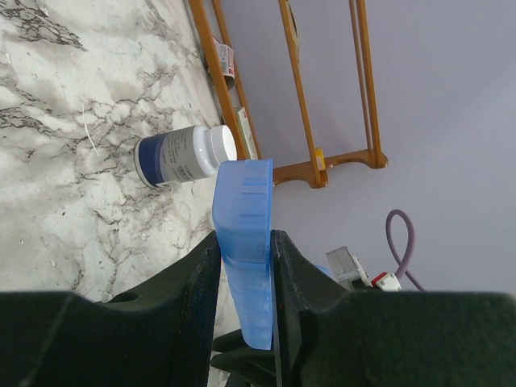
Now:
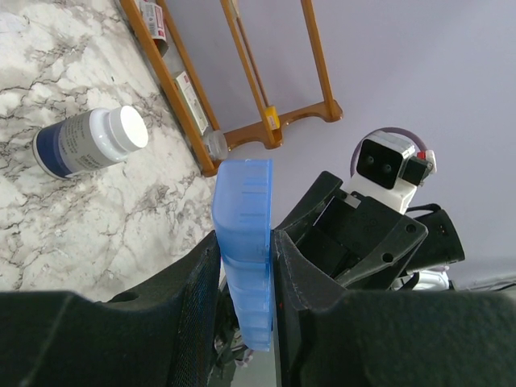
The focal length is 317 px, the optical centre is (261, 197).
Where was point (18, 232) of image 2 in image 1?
[117, 229]
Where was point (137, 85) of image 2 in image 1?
[205, 114]
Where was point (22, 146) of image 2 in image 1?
[127, 151]
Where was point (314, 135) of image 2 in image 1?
[355, 181]
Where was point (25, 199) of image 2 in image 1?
[124, 200]
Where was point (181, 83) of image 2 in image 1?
[241, 117]
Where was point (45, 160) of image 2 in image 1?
[143, 167]
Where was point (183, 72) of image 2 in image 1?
[242, 108]
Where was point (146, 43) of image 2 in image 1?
[217, 79]
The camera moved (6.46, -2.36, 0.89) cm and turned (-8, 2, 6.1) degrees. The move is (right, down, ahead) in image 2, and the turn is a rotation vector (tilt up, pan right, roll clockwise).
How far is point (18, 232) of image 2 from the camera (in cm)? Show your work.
In image 1: (117, 229)
Lens distortion: small
Corrected for the turn = (117, 229) rotated by (8, -2, -6.1) degrees = (107, 201)
Shift in x = 107 - 18 = 89 px
Pixels from centre = 107 - 261 = -154 px
Depth = (focal length * move right - pixels from centre * move ahead) / shift = (317 * 6.46 - (-154) * 0.89) / 89 = (2047.82 - (-137.06)) / 89 = 2184.88 / 89 = 24.5 cm
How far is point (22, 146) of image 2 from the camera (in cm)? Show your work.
In image 1: (127, 151)
Lens distortion: small
Corrected for the turn = (127, 151) rotated by (8, -2, -6.1) degrees = (103, 120)
Shift in x = 103 - 22 = 81 px
Pixels from centre = 103 - 261 = -158 px
Depth = (focal length * move right - pixels from centre * move ahead) / shift = (317 * 6.46 - (-158) * 0.89) / 81 = (2047.82 - (-140.62)) / 81 = 2188.44 / 81 = 27.0 cm
